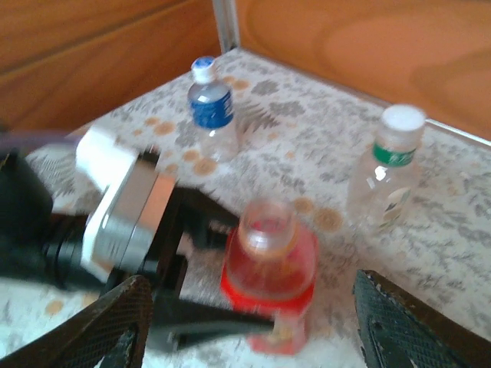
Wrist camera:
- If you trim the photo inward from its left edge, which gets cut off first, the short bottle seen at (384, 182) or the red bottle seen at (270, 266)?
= the red bottle
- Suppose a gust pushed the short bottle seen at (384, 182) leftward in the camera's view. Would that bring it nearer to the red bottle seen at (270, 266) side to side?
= yes
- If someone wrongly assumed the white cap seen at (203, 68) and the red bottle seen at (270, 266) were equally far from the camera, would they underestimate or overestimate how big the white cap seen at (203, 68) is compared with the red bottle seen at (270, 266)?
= underestimate
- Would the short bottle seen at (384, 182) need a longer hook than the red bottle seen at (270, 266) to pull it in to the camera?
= yes
